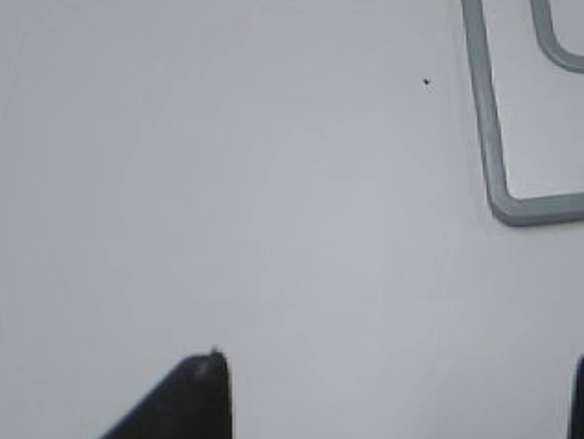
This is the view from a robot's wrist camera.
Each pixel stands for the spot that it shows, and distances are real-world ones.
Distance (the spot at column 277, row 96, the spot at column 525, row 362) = 6 in
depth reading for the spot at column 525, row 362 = 13 in
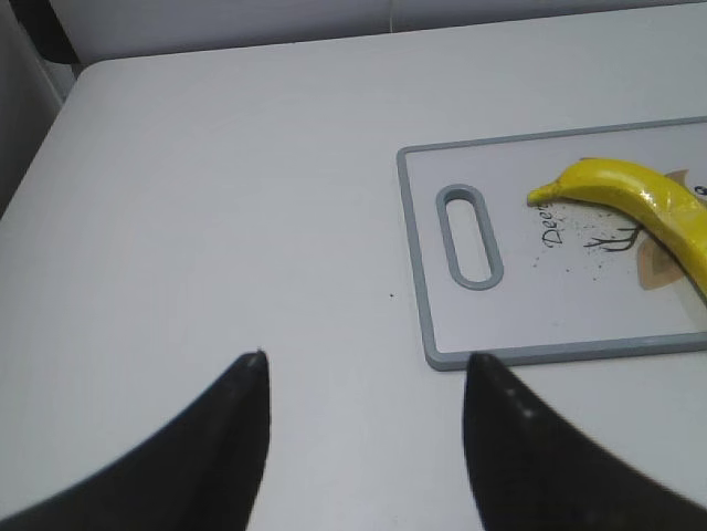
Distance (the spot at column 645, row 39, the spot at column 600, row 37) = 2 in
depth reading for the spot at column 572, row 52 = 23 in
